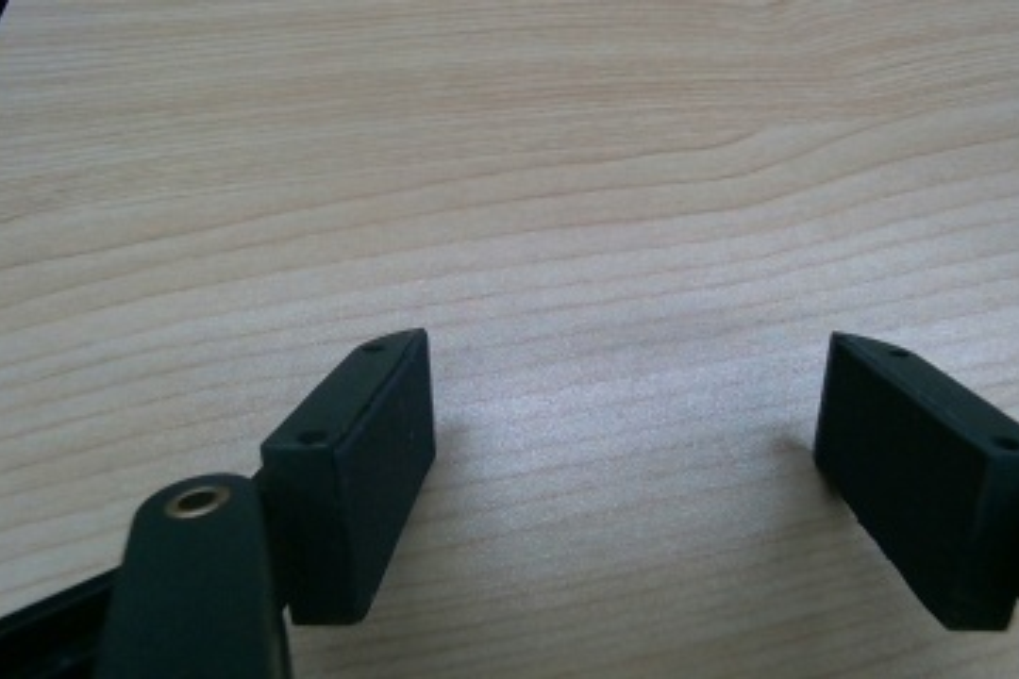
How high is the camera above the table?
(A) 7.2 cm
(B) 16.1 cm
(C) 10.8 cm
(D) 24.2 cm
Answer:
C
